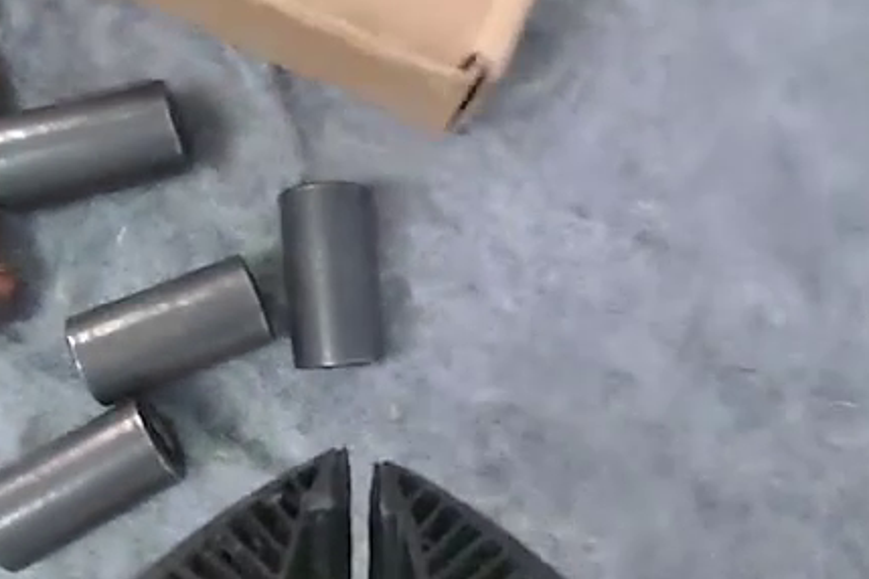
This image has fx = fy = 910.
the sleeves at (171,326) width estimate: 0.017 m
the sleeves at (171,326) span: 0.035 m
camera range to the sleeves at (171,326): 0.164 m
